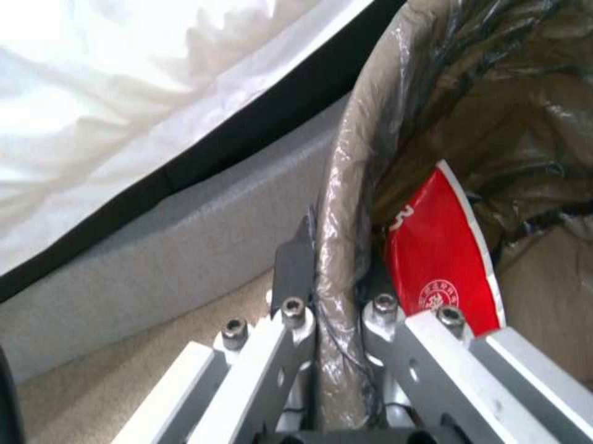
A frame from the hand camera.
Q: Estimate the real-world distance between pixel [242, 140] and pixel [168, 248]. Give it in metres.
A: approximately 0.158 metres
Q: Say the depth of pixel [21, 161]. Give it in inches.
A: approximately 9.7 inches
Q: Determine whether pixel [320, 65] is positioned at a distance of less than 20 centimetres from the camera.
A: no
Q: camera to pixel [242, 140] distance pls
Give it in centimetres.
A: approximately 41.6 centimetres
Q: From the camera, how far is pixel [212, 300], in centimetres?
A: approximately 54.7 centimetres
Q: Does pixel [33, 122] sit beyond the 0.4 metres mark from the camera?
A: no
